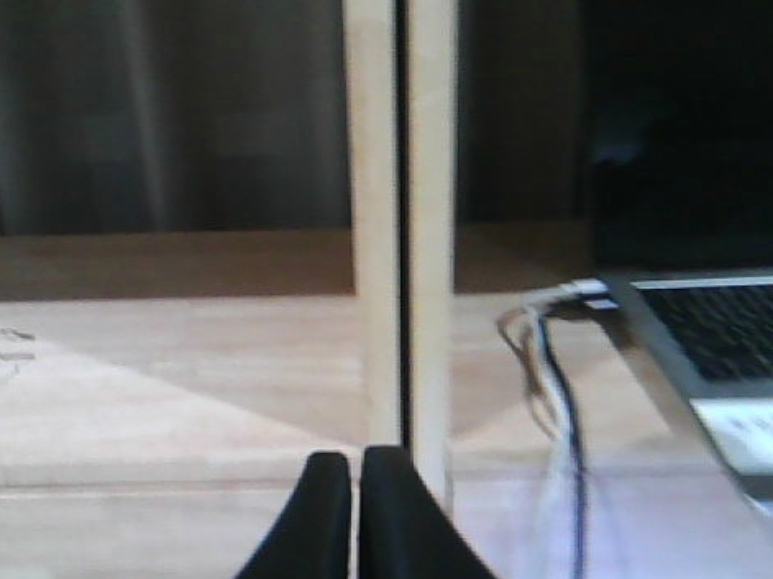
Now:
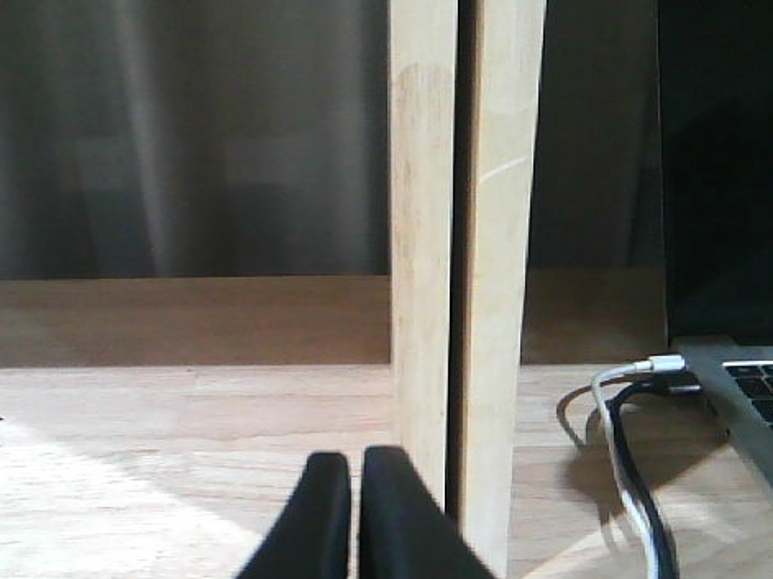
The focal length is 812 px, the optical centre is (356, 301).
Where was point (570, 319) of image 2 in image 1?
[515, 259]
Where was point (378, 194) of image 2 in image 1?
[351, 160]
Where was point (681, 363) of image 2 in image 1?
[600, 286]
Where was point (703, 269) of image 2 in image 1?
[621, 211]
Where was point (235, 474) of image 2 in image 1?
[232, 373]
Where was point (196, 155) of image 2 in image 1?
[189, 126]
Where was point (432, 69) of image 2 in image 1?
[379, 27]
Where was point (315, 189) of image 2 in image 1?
[296, 157]
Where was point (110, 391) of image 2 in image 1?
[124, 317]
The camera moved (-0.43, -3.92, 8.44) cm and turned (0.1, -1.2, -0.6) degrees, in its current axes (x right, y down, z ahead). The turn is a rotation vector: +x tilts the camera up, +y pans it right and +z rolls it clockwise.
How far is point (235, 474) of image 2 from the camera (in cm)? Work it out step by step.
In image 1: (232, 373)
Lens distortion: small
With the camera's turn undone = (232, 373) rotated by (-0.1, 1.2, 0.6) degrees = (249, 373)
Shift in y = 373 - 474 = -101 px
Pixels from centre = 373 - 301 = 72 px
Depth = (focal length · move down - pixels from centre · move ahead) / shift = (812 · (-3.92) - 72 · 8.44) / (-101) = (-3183.04 - 607.68) / (-101) = -3790.72 / (-101) = 37.5 cm
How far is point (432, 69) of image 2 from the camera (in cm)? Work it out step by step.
In image 1: (379, 27)
Lens distortion: small
With the camera's turn undone = (379, 27) rotated by (-0.1, 1.2, 0.6) degrees = (399, 29)
Shift in y = 29 - 69 = -40 px
Pixels from centre = 29 - 301 = -272 px
Depth = (focal length · move down - pixels from centre · move ahead) / shift = (812 · (-3.92) - (-272) · 8.44) / (-40) = (-3183.04 - (-2295.68)) / (-40) = -887.36 / (-40) = 22.2 cm
